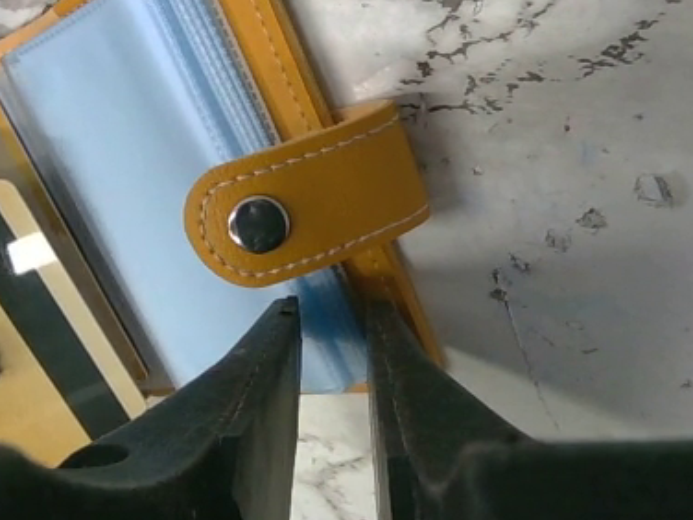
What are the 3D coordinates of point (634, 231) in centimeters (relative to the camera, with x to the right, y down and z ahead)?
(4.7, -0.5, 11.6)

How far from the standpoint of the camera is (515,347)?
140 millimetres

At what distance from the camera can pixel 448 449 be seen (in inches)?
3.00

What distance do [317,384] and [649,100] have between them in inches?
3.57

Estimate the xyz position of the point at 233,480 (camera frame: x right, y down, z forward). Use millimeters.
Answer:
(-14, 27, 89)

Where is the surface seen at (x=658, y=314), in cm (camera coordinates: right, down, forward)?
(5.2, 0.9, 12.1)

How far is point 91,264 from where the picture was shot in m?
0.18

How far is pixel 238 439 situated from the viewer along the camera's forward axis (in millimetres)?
91

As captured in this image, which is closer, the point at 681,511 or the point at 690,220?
the point at 681,511

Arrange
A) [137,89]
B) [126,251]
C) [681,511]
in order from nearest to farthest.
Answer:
1. [681,511]
2. [137,89]
3. [126,251]

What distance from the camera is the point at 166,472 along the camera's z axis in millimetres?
68

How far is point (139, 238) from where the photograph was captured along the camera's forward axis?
167 millimetres

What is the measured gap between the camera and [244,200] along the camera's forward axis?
0.377 ft

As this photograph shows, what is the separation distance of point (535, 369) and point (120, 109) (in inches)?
3.91

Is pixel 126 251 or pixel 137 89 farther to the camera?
pixel 126 251

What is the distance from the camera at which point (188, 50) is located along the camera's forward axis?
134 mm

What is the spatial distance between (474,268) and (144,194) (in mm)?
73

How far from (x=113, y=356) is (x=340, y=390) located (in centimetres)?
6.2

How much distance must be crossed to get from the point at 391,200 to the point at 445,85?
0.02 m

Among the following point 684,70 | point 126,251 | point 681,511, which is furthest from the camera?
point 126,251

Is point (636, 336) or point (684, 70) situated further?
point (636, 336)

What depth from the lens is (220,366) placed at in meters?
0.11

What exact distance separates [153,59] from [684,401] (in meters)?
0.12
